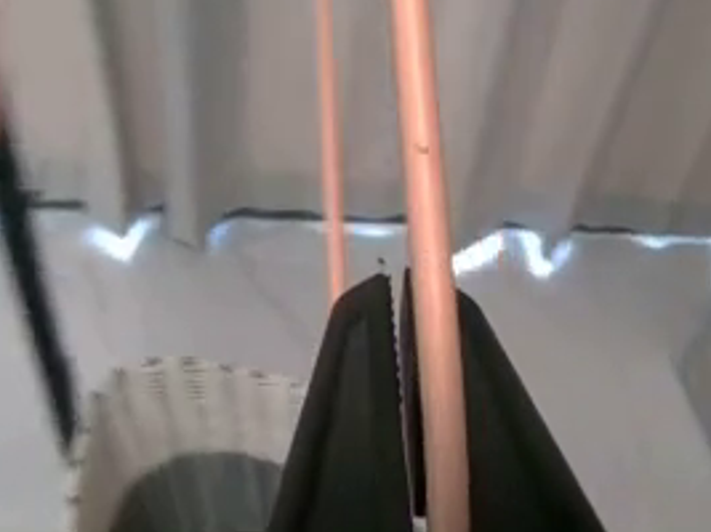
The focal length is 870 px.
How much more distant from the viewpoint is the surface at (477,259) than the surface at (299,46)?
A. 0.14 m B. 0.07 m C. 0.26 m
C
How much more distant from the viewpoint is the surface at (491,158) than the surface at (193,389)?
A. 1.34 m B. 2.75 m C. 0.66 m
C
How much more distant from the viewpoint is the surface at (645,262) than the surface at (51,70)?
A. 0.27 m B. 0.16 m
A
